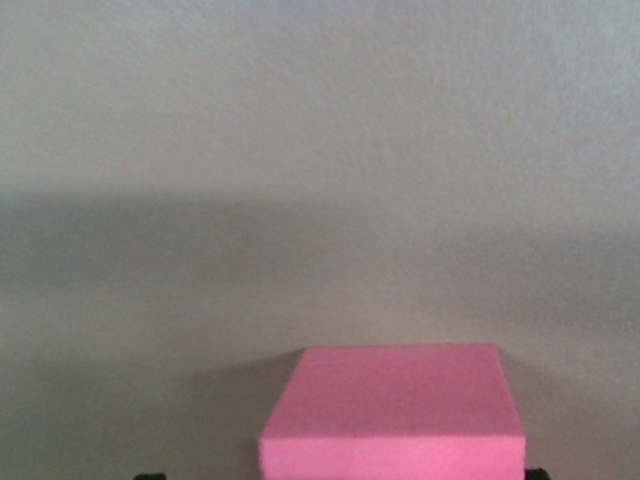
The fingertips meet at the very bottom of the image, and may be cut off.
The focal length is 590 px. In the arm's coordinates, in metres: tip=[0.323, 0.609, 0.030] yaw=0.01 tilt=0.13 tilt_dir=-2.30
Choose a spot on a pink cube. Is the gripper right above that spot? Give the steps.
Pink cube: at (395, 444)
Spot straight below the gripper: (344, 479)
Error right in the image: about 0.016 m
Error up in the image: about 0.026 m
Image right, in the arm's axes = (cos(yaw), sin(yaw)) = (cos(0.01), sin(0.01)) = (1.000, 0.010)
Image up, in the arm's axes = (-sin(yaw), cos(yaw)) = (-0.010, 1.000)
Move = error right * image right + error up * image up = 0.016 * (1.000, 0.010) + 0.026 * (-0.010, 1.000) = (0.016, 0.026) m
New position = tip + move = (0.323, 0.609) + (0.016, 0.026) = (0.339, 0.635) m
Length of the move = sqrt(0.016^2 + 0.026^2) = 0.031 m
Lined up (within 0.02 m)? 0.031 >= 0.02, so no
